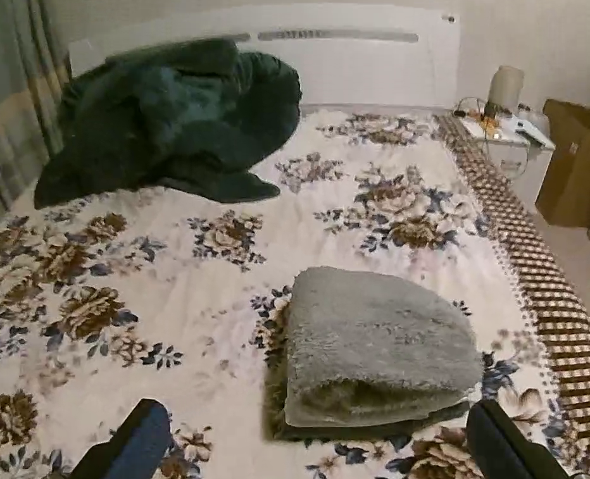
- Is the spot at pixel (352, 108) more in the foreground than the spot at pixel (81, 297)?
= No
- I want to know how far the spot at pixel (433, 295) is from the camera. Give it in centimetres. Leave out the unit.
= 61.4
- What's the distance from my viewpoint to the spot at pixel (318, 379) (centimetres)? Leave out the unit.
= 47.2
